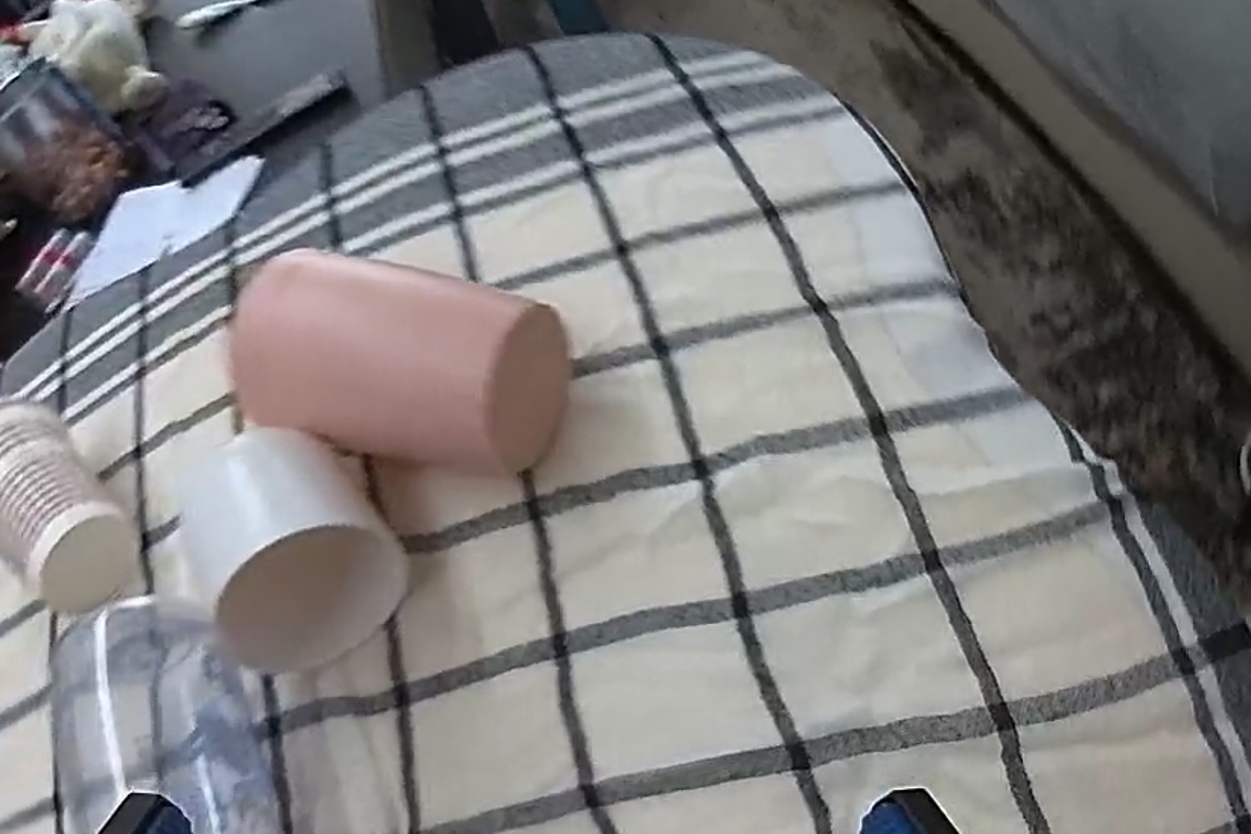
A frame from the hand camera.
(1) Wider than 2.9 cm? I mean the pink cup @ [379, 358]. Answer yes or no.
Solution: Yes.
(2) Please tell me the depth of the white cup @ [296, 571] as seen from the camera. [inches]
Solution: About 11.5 in from the camera.
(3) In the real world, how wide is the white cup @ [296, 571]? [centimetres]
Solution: Around 6.2 cm, I'd say.
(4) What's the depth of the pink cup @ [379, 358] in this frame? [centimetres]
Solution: 30.0 cm.
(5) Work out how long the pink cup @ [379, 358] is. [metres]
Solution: It's 0.121 m long.
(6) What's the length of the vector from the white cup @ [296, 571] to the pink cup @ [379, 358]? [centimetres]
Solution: Just about 7.4 cm.
